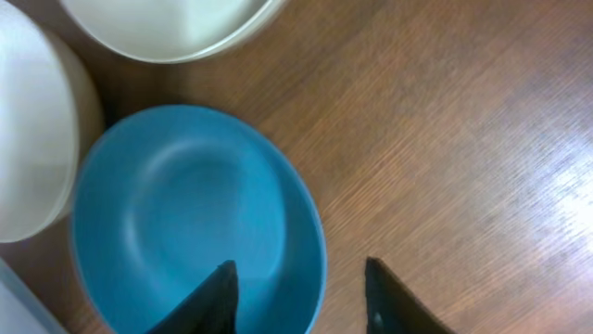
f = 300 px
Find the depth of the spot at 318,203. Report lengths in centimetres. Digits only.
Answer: 23.0
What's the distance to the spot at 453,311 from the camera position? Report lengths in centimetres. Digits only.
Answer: 21.5
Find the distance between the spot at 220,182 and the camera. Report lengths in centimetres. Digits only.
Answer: 24.7
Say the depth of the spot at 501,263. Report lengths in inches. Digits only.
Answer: 8.0
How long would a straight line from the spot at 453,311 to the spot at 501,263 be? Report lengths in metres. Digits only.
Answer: 0.048
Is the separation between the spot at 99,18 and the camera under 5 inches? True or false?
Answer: false
